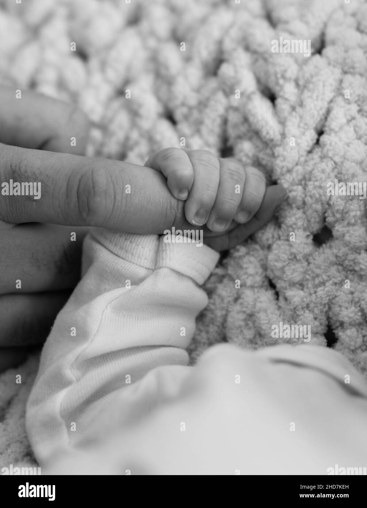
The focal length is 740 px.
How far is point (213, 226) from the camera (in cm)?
20.2
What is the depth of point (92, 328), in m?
0.192
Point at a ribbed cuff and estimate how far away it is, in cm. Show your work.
Location: (159, 253)
Edges: (90, 232), (214, 266)
Apparent size = sqrt((214 - 90)^2 + (266 - 232)^2) = 129 px
Physical size: about 3.5 cm
Depth = focal length * physical size / apparent size = 740 * 3.5 / 129 = 20.1 cm
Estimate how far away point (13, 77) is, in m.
0.262
